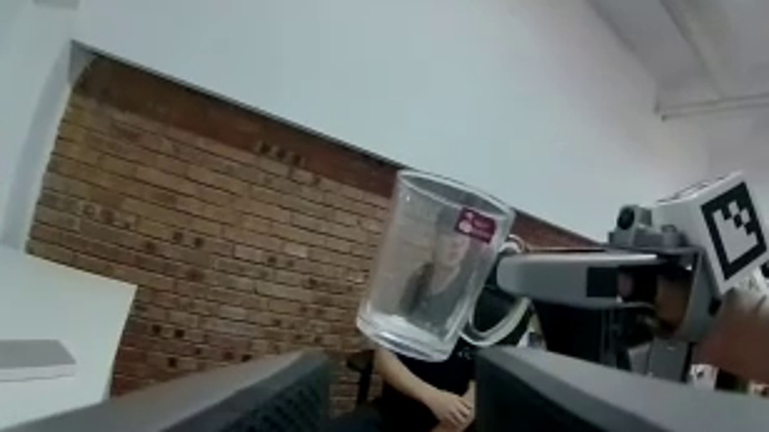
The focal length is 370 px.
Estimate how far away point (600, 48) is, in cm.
231.0
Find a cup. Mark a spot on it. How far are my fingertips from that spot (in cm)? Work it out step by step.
Where the fingertips would meet: at (431, 350), depth: about 11.0 cm
Cup: at (433, 268), depth: about 20.8 cm
Forward = object depth - fingertip depth = 20.8 - 11.0 = 9.8 cm
Right of the fingertips: about 0.7 cm
Down from the fingertips: about -0.2 cm
Distance = sqrt(forward^2 + right^2 + down^2) = sqrt(9.8^2 + 0.7^2 + (-0.2)^2) = 9.8 cm
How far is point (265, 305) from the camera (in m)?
1.342
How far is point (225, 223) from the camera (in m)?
1.265
